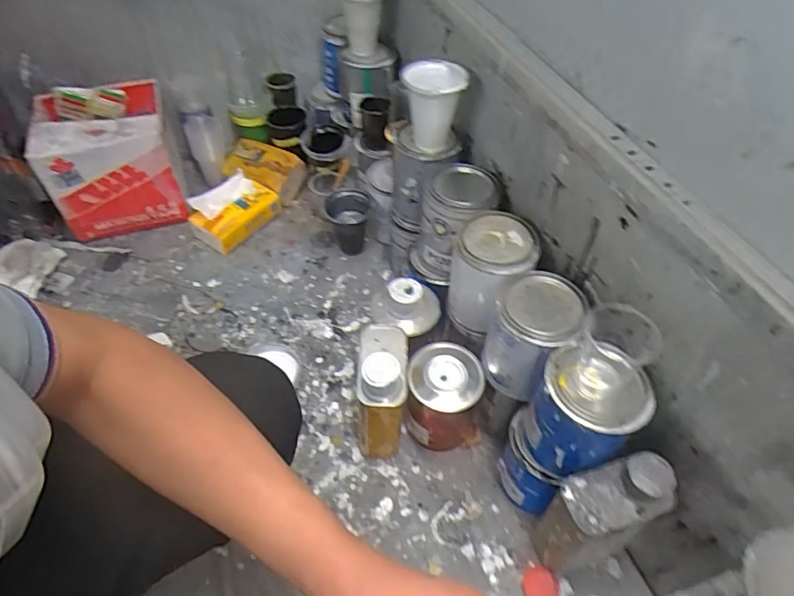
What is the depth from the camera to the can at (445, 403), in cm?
74.2
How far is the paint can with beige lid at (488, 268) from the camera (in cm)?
73.1
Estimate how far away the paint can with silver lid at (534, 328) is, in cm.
66.1
